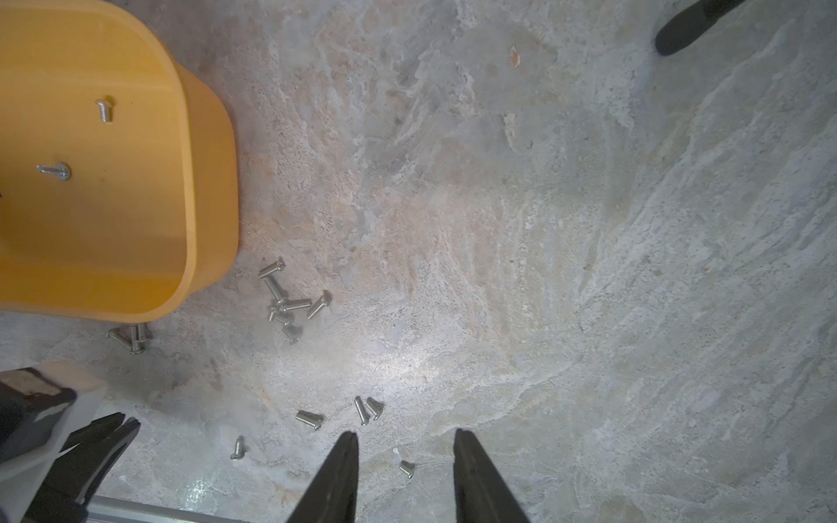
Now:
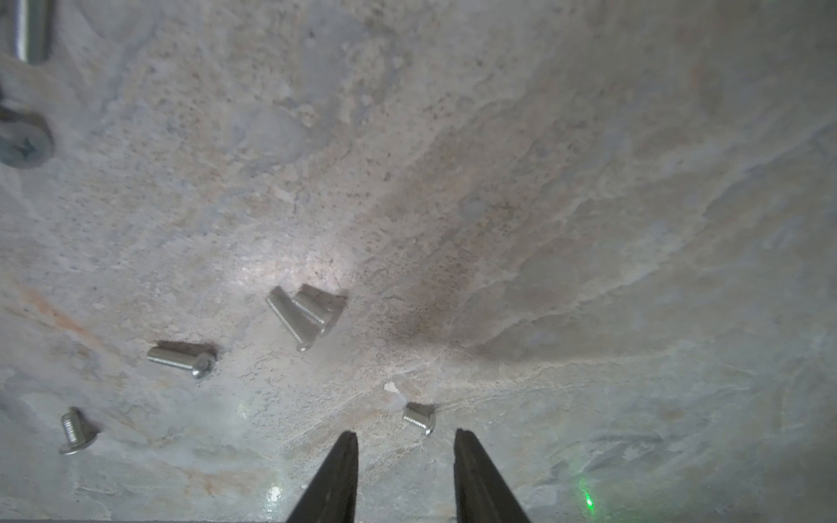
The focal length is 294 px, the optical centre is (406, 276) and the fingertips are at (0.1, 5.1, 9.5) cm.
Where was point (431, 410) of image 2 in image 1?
[412, 466]
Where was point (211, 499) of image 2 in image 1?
[281, 508]
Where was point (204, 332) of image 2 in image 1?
[321, 409]
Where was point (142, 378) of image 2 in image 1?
[283, 426]
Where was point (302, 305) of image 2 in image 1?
[368, 405]
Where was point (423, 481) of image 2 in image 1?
[402, 513]
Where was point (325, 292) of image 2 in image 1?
[377, 401]
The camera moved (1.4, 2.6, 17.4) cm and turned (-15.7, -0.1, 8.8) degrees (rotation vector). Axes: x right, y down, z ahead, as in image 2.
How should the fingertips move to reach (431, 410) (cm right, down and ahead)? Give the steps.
In image 1: (412, 466)
Lens distortion: small, but non-square pixels can throw off triangulation
Depth by eye: about 12.9 cm
Right of the camera: about 1.1 cm
Down from the camera: about 5.5 cm
Offset = (right, down, depth) - fingertips = (1.1, 5.5, 12.9) - (0.1, 5.1, 9.5) = (1.0, 0.4, 3.4) cm
Would closing now pinch that exact spot? no
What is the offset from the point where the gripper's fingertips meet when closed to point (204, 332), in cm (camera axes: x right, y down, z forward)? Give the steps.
In image 1: (321, 409)
Lens distortion: small
Without the rotation = (321, 409) rotated by (15.7, 0.1, -8.8) degrees = (342, 331)
Shift in x = 342 - 204 = 138 px
Pixels from centre = 342 - 406 = -64 px
Depth = (focal length * move right - pixels from centre * move ahead) / shift = (294 * 1.4 - (-64) * 17.4) / 138 = (411.6 - (-1113.6)) / 138 = 1525.2 / 138 = 11.1 cm
Right of the camera: about -7.6 cm
Down from the camera: about 1.9 cm
Offset = (right, down, depth) - fingertips = (-7.6, 1.9, 11.1) - (0.1, 5.1, 9.5) = (-7.7, -3.2, 1.6) cm
Would closing now pinch that exact spot? no
